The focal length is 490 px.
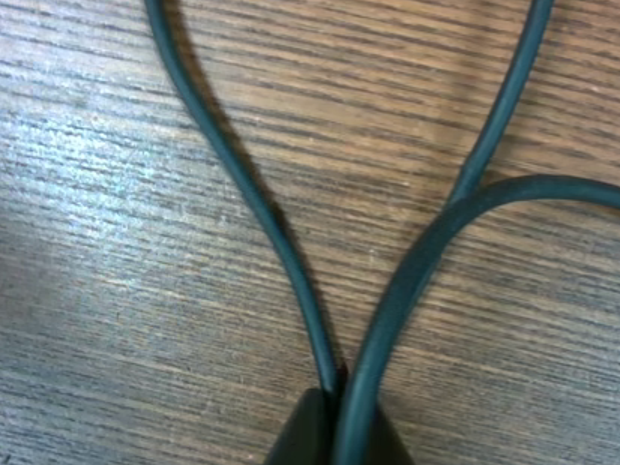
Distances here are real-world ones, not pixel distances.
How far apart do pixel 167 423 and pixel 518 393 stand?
7.2 centimetres

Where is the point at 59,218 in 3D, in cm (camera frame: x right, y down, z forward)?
(-5.2, -0.3, 10.5)

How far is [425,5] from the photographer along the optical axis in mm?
102

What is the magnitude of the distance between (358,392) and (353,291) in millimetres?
25

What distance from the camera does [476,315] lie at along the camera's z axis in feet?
0.319

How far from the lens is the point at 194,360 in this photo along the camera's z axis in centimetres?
10.1

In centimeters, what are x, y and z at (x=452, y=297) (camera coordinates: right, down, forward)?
(2.9, 1.3, 9.8)

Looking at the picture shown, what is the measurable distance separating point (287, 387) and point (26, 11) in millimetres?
98

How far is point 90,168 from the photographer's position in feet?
0.345

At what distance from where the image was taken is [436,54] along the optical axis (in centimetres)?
10.1

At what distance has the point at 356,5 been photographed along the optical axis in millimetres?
103

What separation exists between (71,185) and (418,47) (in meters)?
0.079

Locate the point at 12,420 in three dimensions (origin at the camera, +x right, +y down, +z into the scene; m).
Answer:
(-0.061, 0.039, 0.103)

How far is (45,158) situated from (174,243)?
0.033m

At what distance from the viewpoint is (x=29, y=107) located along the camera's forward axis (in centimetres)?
10.7

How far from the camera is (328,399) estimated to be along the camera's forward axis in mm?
97

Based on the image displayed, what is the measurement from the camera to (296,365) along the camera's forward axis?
0.099 m

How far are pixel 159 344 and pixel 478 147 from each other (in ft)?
0.252
